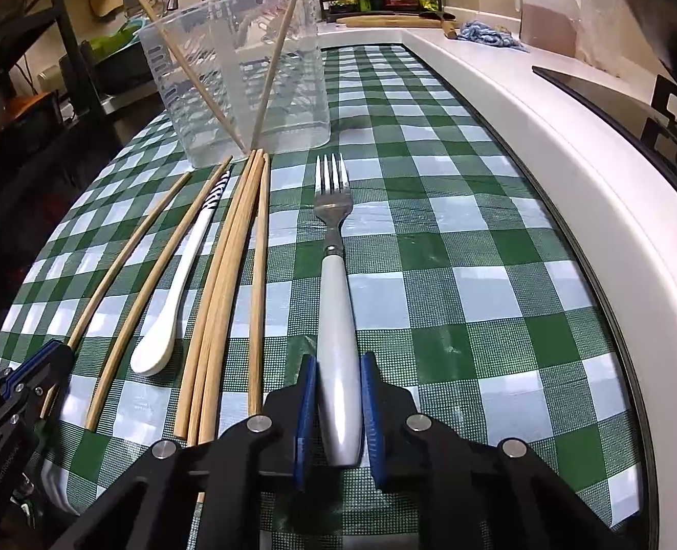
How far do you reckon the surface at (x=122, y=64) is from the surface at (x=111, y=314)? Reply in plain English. Straight-line distance, the surface at (x=122, y=64) to the surface at (x=111, y=314): 73 centimetres.
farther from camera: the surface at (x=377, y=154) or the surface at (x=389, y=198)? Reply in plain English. Checking the surface at (x=377, y=154) against the surface at (x=389, y=198), the farther from the camera turns out to be the surface at (x=377, y=154).
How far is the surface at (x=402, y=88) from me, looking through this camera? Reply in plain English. The z-distance from the camera to the surface at (x=402, y=88) is 36 centimetres.
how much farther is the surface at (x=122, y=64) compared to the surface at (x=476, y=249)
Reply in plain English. From the viewpoint, the surface at (x=122, y=64) is farther than the surface at (x=476, y=249) by approximately 33 centimetres.
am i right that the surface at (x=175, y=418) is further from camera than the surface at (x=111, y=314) No.
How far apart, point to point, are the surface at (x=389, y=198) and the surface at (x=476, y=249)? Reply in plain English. Going straight from the surface at (x=389, y=198) to the surface at (x=476, y=249) covers 7 centimetres.
